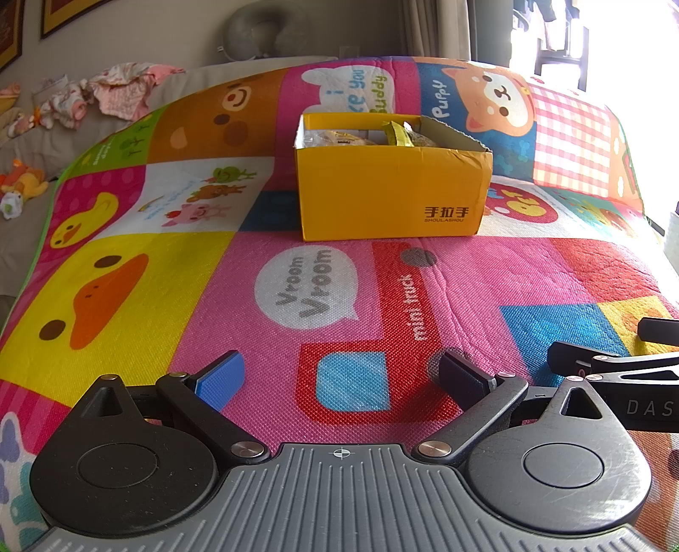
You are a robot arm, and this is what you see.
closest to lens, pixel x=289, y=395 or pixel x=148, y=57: Pixel x=289, y=395
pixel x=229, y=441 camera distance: 6.3 centimetres
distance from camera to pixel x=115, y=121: 84.9 centimetres
